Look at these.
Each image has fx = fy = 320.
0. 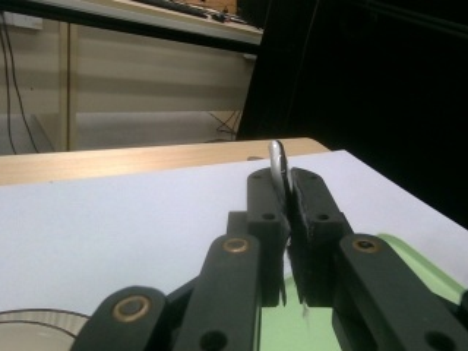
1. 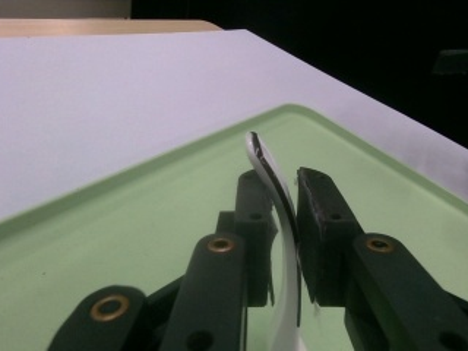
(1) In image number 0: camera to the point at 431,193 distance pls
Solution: 111.2 cm
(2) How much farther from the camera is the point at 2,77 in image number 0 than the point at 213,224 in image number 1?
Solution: 97.6 cm
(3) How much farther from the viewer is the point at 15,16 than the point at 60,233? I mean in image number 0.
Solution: 79.8 cm
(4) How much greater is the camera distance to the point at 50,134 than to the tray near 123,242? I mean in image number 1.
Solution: 5.6 cm
